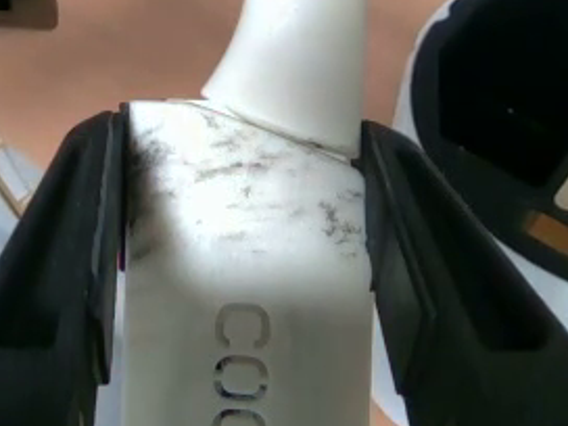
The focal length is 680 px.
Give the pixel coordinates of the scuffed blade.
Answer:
(255, 203)

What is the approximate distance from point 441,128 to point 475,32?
0.142ft

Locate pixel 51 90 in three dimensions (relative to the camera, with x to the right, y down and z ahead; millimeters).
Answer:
(-189, -99, 531)

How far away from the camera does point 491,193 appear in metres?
0.234

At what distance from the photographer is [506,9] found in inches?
10.72

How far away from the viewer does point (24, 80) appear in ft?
1.765

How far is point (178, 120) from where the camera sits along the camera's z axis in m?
0.132

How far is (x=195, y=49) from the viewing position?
1.809 ft

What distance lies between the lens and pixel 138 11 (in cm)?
57.9

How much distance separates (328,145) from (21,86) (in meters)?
0.469

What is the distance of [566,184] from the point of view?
239 mm

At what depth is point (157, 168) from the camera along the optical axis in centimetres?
12.7

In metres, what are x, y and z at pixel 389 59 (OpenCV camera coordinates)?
(0.078, -0.117, 0.526)
